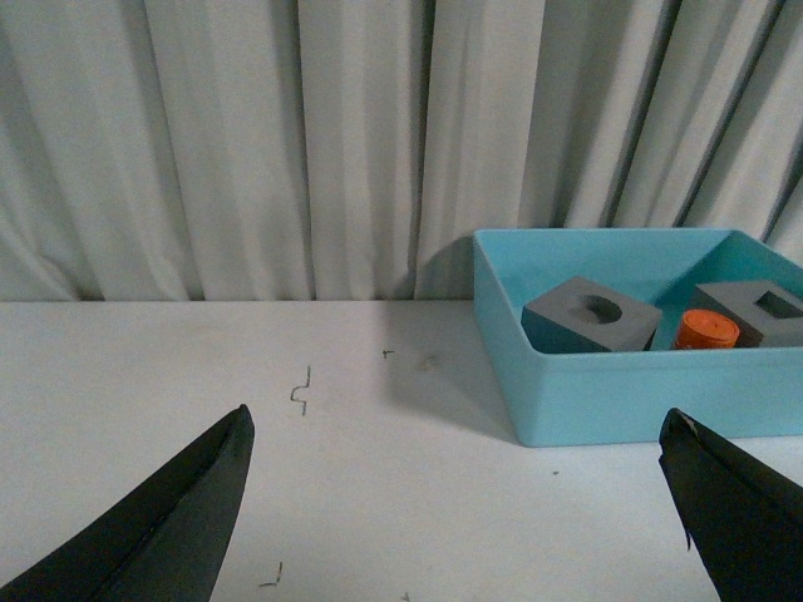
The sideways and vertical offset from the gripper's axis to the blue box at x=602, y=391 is 14.6cm to the right and 17.7cm down.
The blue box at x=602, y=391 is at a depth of 38.2cm.
